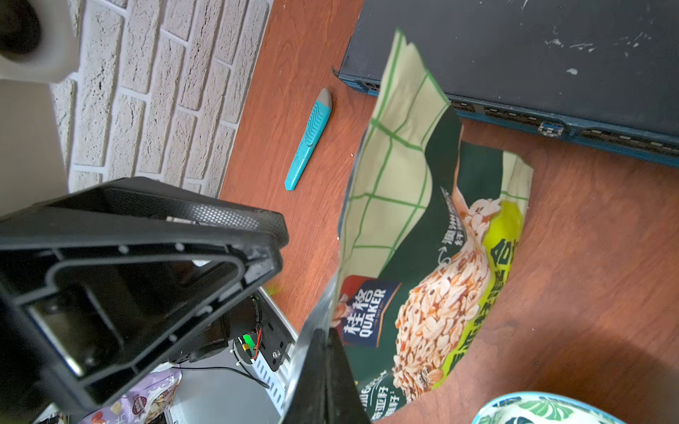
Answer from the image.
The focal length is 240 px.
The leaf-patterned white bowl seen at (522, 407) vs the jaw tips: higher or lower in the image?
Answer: lower
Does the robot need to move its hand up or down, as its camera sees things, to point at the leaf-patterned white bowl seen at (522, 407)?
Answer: down
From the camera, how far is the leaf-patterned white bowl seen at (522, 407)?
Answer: 0.191 m
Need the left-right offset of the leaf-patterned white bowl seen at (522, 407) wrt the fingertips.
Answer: right by 0.155 m
